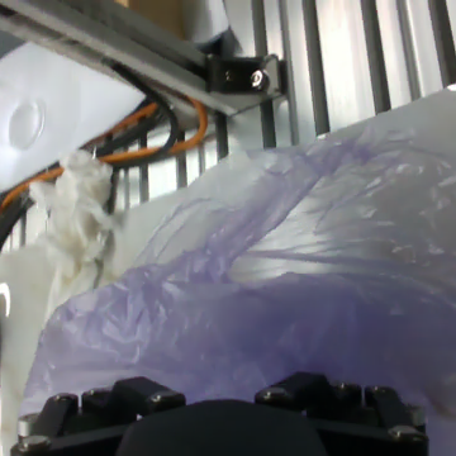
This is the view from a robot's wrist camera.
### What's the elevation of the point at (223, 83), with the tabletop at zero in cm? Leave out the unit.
2.9

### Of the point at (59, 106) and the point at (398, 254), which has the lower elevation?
point at (59, 106)

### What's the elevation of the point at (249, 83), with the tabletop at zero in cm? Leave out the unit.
1.6

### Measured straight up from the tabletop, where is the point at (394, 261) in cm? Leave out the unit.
3.0

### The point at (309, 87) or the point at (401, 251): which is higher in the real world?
point at (401, 251)

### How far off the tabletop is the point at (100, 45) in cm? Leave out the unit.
12.3

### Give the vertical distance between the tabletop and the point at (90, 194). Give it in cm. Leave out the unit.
1.7

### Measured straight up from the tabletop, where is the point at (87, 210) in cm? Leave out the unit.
1.8

